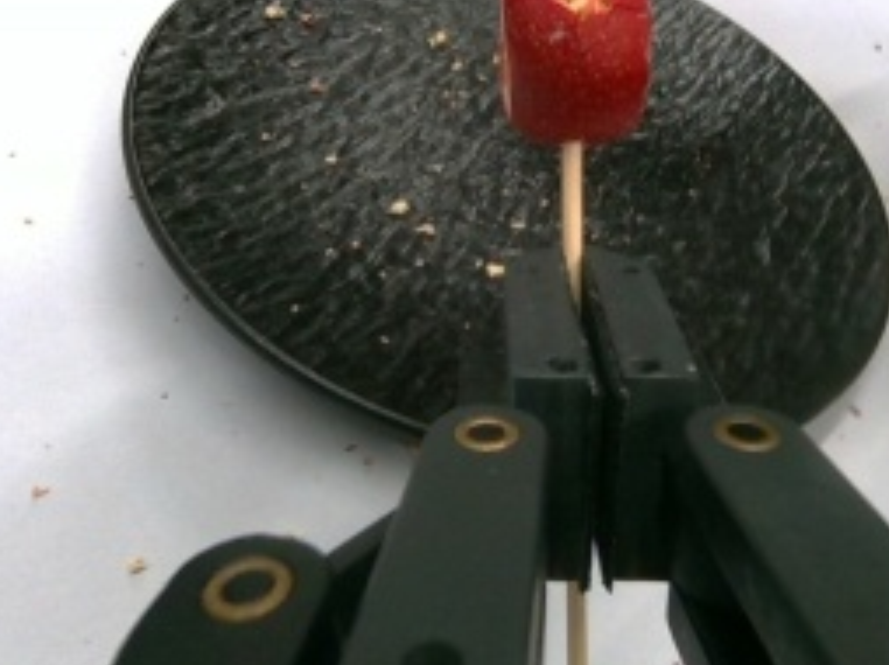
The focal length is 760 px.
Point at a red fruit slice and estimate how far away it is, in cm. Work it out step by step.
Location: (572, 22)
Edges: (502, 33), (649, 33)
Size in pixels = 649 - 502 = 147 px
Physical size: about 1.8 cm
Depth = focal length * physical size / size in pixels = 760 * 1.8 / 147 = 9.3 cm
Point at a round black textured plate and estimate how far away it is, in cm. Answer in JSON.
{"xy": [348, 190], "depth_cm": 19.2}
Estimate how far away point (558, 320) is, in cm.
8.9
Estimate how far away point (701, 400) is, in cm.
7.8
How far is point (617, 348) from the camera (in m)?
0.082
